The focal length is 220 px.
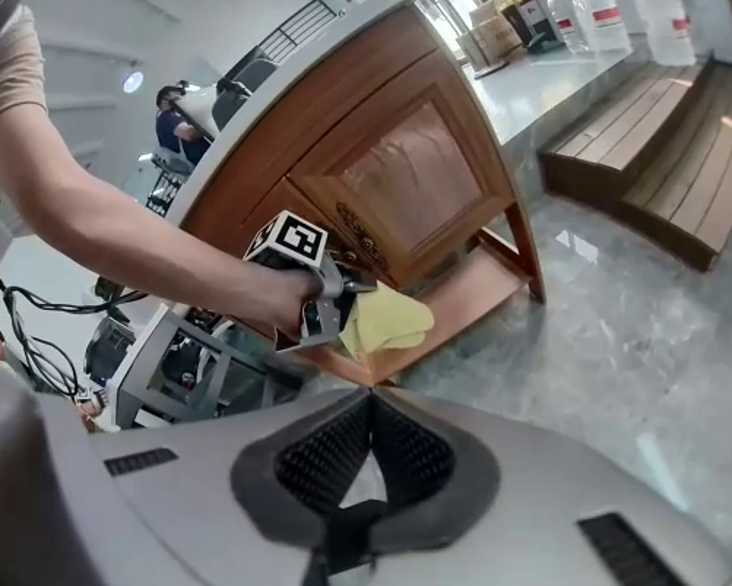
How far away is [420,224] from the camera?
13.99 inches

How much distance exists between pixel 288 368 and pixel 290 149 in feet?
3.49

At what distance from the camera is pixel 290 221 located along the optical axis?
0.825 ft

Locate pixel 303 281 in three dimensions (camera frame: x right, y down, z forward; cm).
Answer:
(-7.3, -1.3, 25.1)

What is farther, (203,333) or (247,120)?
(203,333)

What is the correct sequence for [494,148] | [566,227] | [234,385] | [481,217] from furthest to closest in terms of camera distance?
[234,385]
[566,227]
[481,217]
[494,148]

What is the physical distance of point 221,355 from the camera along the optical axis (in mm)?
876

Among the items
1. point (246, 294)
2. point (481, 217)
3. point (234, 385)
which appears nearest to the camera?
point (246, 294)

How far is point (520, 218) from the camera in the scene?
14.71 inches

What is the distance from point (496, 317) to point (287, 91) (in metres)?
0.76

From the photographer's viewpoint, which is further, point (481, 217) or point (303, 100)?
point (481, 217)

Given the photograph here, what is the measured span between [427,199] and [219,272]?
1.012 feet

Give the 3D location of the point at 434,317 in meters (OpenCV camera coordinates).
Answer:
(0.209, 0.077, 0.653)

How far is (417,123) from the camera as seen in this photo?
254 millimetres

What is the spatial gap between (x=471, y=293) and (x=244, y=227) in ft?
1.94

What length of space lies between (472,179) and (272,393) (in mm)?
1158

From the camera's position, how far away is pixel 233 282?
0.20 metres

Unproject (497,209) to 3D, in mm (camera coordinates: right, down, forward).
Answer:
(240, -151, 348)

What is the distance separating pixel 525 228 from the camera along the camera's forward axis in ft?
1.27

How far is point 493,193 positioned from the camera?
33.0 centimetres

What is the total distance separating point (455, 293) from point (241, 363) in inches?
38.20

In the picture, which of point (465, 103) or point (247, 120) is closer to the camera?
point (247, 120)

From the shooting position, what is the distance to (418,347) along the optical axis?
25.14 inches
